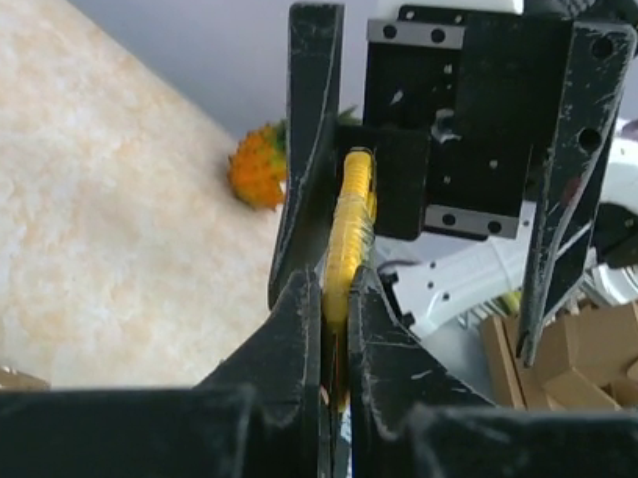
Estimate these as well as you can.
Give me the range from the camera to point (100, 211). Tell me briefly.
Seen from the camera, point (100, 211) lies at a depth of 62.5 cm.
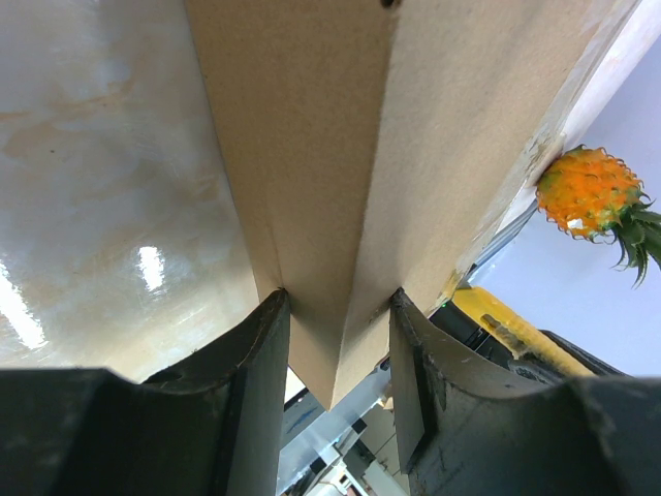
Give me the range from the camera to point (97, 167). Tell me briefly.
Seen from the camera, point (97, 167) lies at a depth of 8.3 cm.
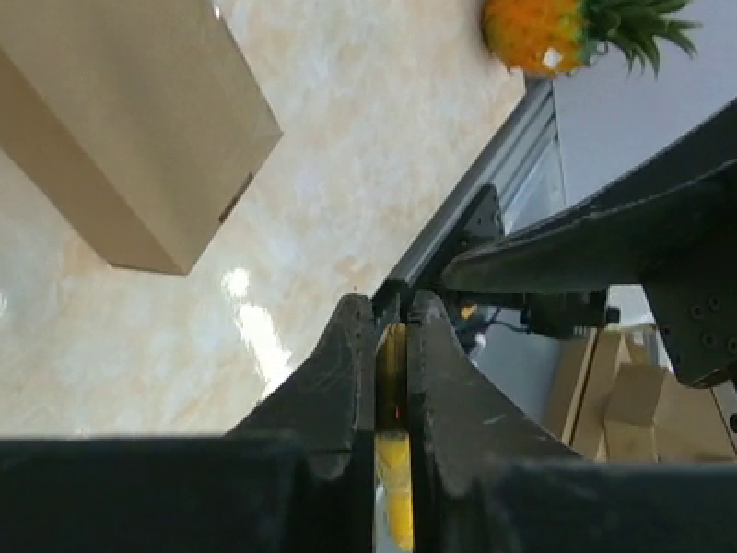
Give me the range from the camera to point (470, 124). Tell me briefly.
Seen from the camera, point (470, 124) lies at a depth of 66.6 cm.
